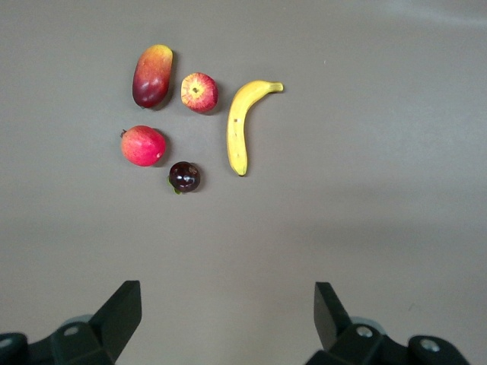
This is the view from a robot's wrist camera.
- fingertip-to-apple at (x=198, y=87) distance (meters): 0.438
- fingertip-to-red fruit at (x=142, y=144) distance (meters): 0.436
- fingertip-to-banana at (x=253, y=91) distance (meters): 0.450
